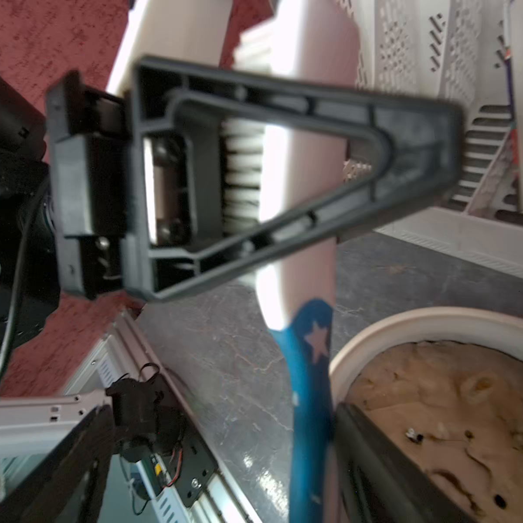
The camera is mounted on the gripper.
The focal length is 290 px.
[request] Is the blue handle located at [307, 344] leftwards compared to the claw?
[reply] no
[request] The blue handle located at [307, 344]: does the gripper go up or down in its camera picture to point straight at it?
[reply] up
